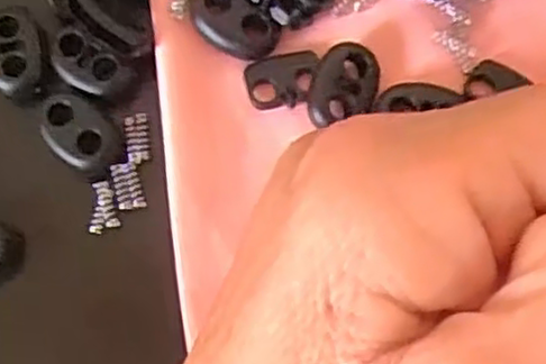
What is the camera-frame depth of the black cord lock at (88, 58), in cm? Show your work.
Edge pixels: (54, 38), (127, 89)
Physical span parallel to the image plane ≈ 2.1 cm
Span in the image = sqrt((127 - 54)^2 + (89 - 38)^2) = 89 px
Focal length ≈ 790 px
Depth = focal length * physical span / span in the image = 790 * 2.1 / 89 = 18.6 cm
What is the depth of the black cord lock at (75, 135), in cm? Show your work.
Edge pixels: (44, 102), (114, 162)
Physical span parallel to the image plane ≈ 2.2 cm
Span in the image = sqrt((114 - 44)^2 + (162 - 102)^2) = 92 px
Depth = focal length * physical span / span in the image = 790 * 2.2 / 92 = 18.9 cm
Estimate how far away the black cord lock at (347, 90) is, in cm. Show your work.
Edge pixels: (342, 42), (342, 119)
Physical span parallel to the image plane ≈ 1.7 cm
Span in the image = 119 - 42 = 77 px
Depth = focal length * physical span / span in the image = 790 * 1.7 / 77 = 17.4 cm
